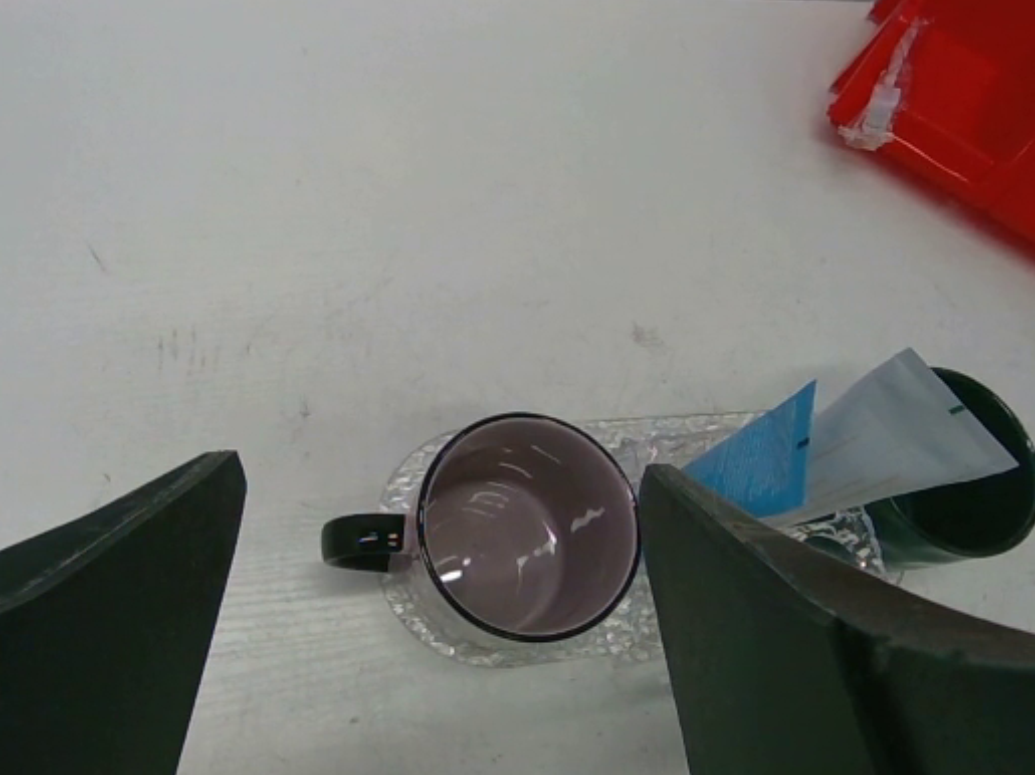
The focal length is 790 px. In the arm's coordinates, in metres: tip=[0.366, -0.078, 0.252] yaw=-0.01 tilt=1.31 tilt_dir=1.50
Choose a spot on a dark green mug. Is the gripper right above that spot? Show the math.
Dark green mug: pixel (971, 519)
Spot straight below the gripper: (353, 625)
Gap right in the picture ≈ 0.289 m
Gap up in the picture ≈ 0.052 m
Picture right, in the arm's axes = (cos(yaw), sin(yaw)) = (cos(-0.01), sin(-0.01)) = (1.000, -0.010)
Picture up, in the arm's axes = (-sin(yaw), cos(yaw)) = (0.010, 1.000)
Move = gap right * picture right + gap up * picture up = 0.289 * (1.000, -0.010) + 0.052 * (0.010, 1.000) = (0.290, 0.049) m
Target = tip + move = (0.366, -0.078) + (0.290, 0.049) = (0.656, -0.029) m
Distance to move = sqrt(0.290^2 + 0.049^2) = 0.294 m
Lined up (within 0.02 m)? 0.294 >= 0.02, so no
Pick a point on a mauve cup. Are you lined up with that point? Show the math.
Mauve cup: pixel (519, 533)
Spot straight below the gripper: (353, 625)
Gap right in the picture ≈ 0.076 m
Gap up in the picture ≈ 0.044 m
Picture right, in the arm's axes = (cos(yaw), sin(yaw)) = (cos(-0.01), sin(-0.01)) = (1.000, -0.010)
Picture up, in the arm's axes = (-sin(yaw), cos(yaw)) = (0.010, 1.000)
Move = gap right * picture right + gap up * picture up = 0.076 * (1.000, -0.010) + 0.044 * (0.010, 1.000) = (0.076, 0.043) m
Target = tip + move = (0.366, -0.078) + (0.076, 0.043) = (0.442, -0.035) m
Distance to move = sqrt(0.076^2 + 0.043^2) = 0.087 m
Lined up (within 0.02 m)? 0.087 >= 0.02, so no
